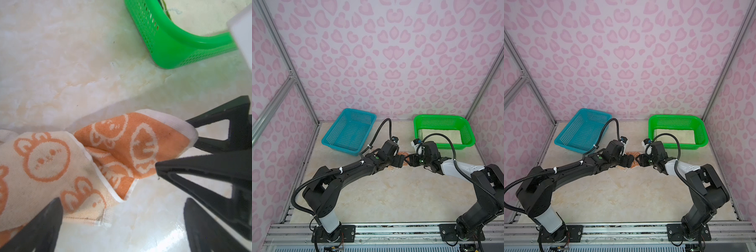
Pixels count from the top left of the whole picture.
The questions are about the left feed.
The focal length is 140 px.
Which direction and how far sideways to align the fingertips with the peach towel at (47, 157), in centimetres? left 8.5
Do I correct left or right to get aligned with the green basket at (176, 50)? right
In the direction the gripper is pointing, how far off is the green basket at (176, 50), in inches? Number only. 6.9
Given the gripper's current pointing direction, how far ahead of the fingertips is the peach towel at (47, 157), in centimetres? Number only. 6.9
